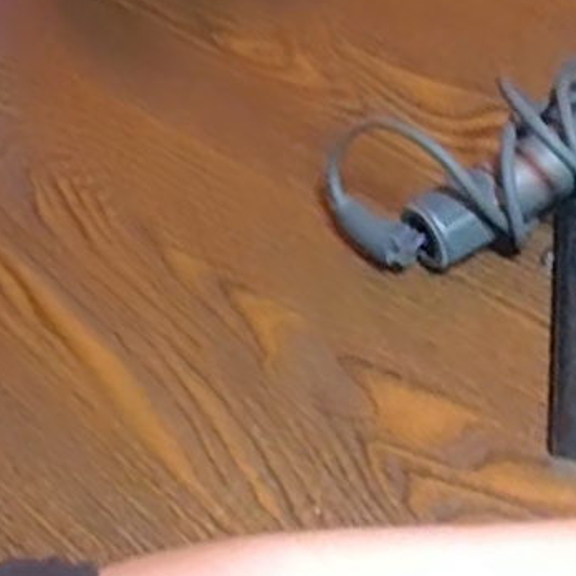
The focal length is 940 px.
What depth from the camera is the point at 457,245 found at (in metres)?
0.465

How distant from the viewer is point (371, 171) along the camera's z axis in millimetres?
538

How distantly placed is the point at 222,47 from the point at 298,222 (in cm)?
18.2

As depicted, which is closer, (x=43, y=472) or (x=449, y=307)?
(x=43, y=472)

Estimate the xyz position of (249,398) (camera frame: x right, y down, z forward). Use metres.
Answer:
(-0.018, 0.051, 0.439)

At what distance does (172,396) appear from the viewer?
0.443 metres

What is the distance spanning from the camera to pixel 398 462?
1.355 ft

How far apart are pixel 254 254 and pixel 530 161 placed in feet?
0.498

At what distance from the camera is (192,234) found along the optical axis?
50.8 cm

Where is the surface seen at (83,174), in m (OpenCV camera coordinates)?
(-0.120, -0.067, 0.548)

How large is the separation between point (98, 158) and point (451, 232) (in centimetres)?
22.1

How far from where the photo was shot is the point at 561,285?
1.533 feet

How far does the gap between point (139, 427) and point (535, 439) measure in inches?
6.97

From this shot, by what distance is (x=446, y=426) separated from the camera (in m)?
0.424

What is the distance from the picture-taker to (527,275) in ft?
1.587

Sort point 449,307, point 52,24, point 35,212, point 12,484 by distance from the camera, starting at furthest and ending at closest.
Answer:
point 52,24 > point 35,212 > point 449,307 > point 12,484

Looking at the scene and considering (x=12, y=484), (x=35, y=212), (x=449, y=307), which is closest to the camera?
(x=12, y=484)

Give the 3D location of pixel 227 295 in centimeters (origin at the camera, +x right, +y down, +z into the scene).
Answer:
(-3.1, 0.4, 48.2)

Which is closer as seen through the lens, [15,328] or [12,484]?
[12,484]

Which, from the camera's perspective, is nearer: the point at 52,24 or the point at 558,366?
the point at 558,366

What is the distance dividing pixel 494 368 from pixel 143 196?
22.0 centimetres

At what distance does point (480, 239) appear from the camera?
0.466 metres

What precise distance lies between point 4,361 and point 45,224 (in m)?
0.094
